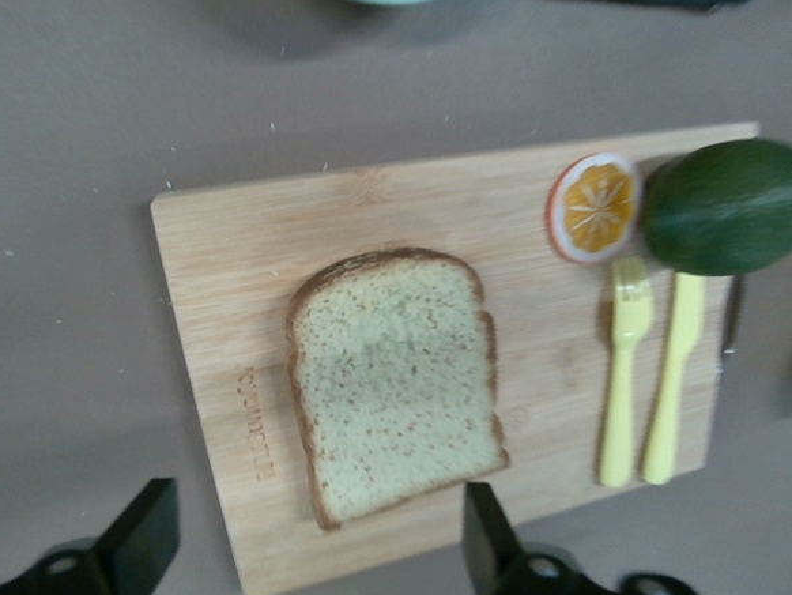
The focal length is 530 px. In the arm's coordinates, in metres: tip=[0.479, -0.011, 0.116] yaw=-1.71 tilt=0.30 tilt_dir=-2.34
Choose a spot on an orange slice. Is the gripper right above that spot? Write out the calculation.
Orange slice: pixel (595, 206)
Where the gripper would land: (284, 370)
Gap right in the image ≈ 0.169 m
Gap up in the image ≈ 0.073 m
Image right, in the arm's axes = (cos(yaw), sin(yaw)) = (cos(-1.71), sin(-1.71)) = (-0.139, -0.990)
Image up, in the arm's axes = (-sin(yaw), cos(yaw)) = (0.990, -0.139)
Move = gap right × image right + gap up × image up = 0.169 × (-0.139, -0.990) + 0.073 × (0.990, -0.139) = (0.049, -0.177) m
New position = tip + move = (0.479, -0.011) + (0.049, -0.177) = (0.528, -0.188) m
Length of the move = √(0.049² + (-0.177)²) = 0.184 m
Lined up (within 0.02 m)? 0.184 ≥ 0.02, so no
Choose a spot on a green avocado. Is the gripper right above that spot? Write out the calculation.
Green avocado: pixel (723, 206)
Where the gripper would land: (284, 370)
Gap right in the image ≈ 0.201 m
Gap up in the image ≈ 0.077 m
Image right, in the arm's axes = (cos(yaw), sin(yaw)) = (cos(-1.71), sin(-1.71)) = (-0.139, -0.990)
Image up, in the arm's axes = (-sin(yaw), cos(yaw)) = (0.990, -0.139)
Move = gap right × image right + gap up × image up = 0.201 × (-0.139, -0.990) + 0.077 × (0.990, -0.139) = (0.048, -0.210) m
New position = tip + move = (0.479, -0.011) + (0.048, -0.210) = (0.527, -0.221) m
Length of the move = √(0.048² + (-0.210)²) = 0.215 m
Lined up (within 0.02 m)? 0.215 ≥ 0.02, so no
